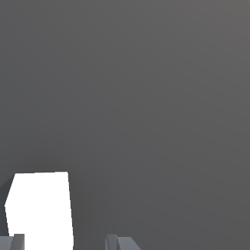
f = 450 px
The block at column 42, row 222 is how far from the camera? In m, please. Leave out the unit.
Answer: 0.26
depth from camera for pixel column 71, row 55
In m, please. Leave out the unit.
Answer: 0.26
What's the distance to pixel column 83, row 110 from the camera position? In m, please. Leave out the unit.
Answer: 0.27
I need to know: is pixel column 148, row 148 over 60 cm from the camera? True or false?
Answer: False.
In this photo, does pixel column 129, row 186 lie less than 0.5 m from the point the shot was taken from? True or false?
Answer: True.
